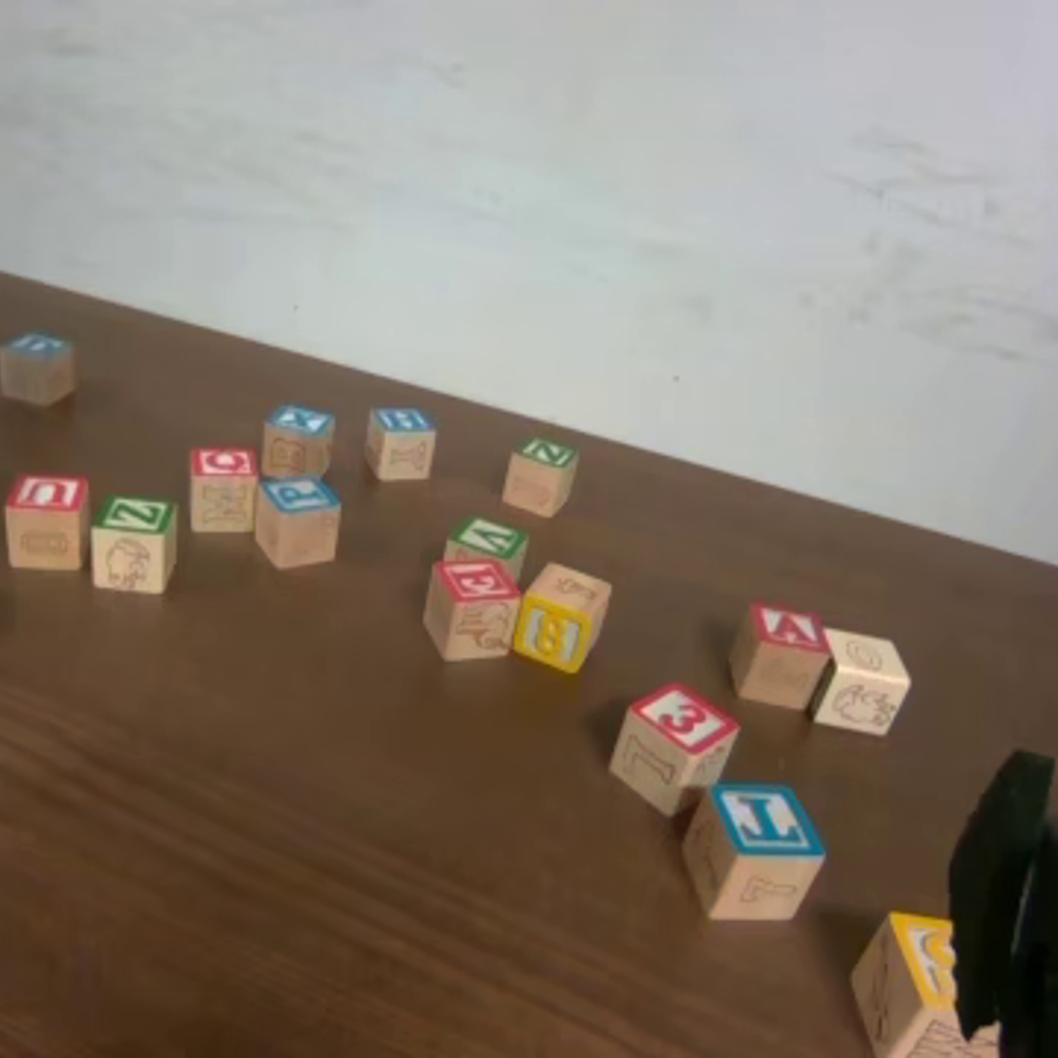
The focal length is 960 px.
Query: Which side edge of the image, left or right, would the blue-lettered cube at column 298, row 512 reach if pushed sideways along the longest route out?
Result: right
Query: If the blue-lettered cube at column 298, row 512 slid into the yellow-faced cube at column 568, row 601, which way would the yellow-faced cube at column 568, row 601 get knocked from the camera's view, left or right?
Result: right
